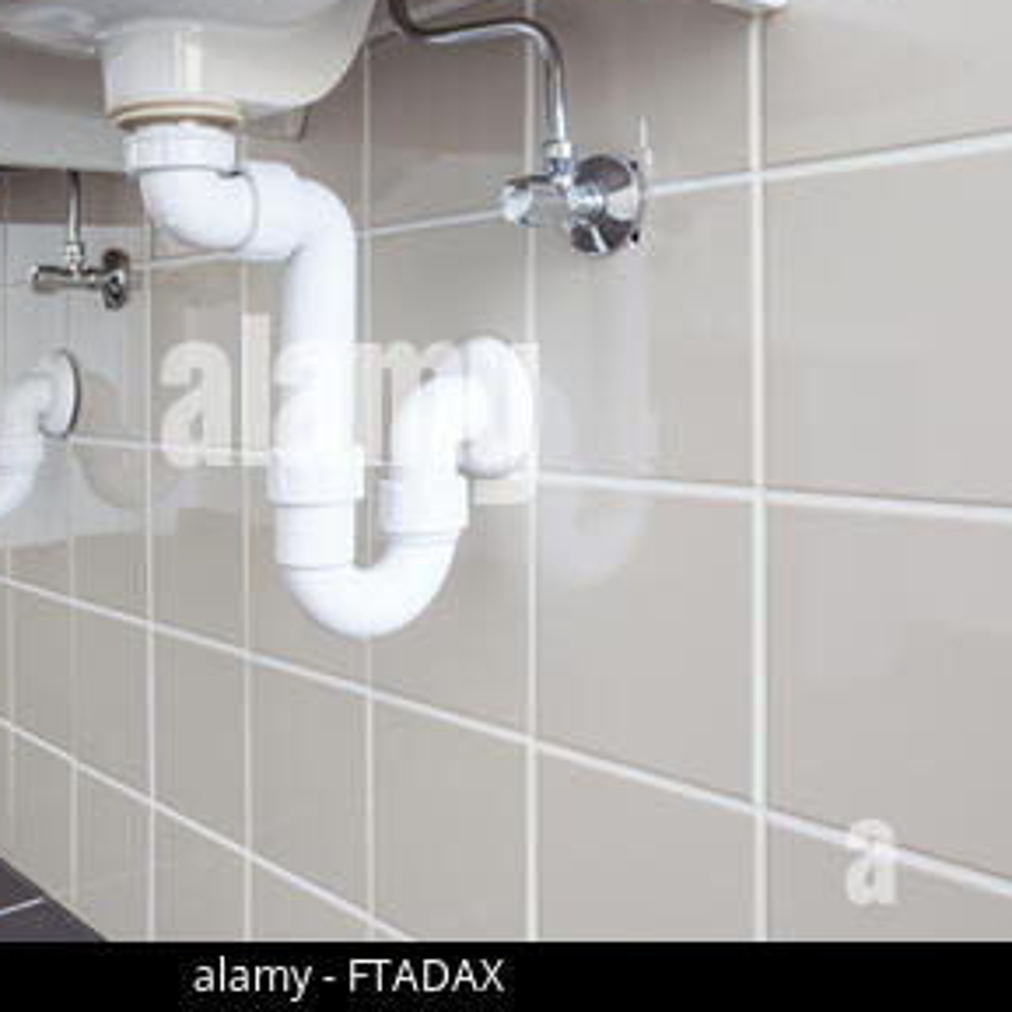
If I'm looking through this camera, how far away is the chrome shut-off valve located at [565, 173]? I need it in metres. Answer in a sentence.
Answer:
From where the picture was taken, the chrome shut-off valve located at [565, 173] is about 0.821 metres away.
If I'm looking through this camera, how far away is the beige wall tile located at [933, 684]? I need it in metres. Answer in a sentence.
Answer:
From where the picture was taken, the beige wall tile located at [933, 684] is about 0.726 metres away.
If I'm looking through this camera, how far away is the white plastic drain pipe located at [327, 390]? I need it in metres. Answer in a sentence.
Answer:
From where the picture was taken, the white plastic drain pipe located at [327, 390] is about 0.821 metres away.
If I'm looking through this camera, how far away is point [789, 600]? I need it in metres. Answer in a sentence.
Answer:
From where the picture was taken, point [789, 600] is about 0.774 metres away.
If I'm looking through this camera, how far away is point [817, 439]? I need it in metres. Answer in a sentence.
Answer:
From where the picture was taken, point [817, 439] is about 0.759 metres away.
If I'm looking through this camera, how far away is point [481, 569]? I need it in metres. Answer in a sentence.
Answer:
From where the picture was taken, point [481, 569] is about 0.926 metres away.
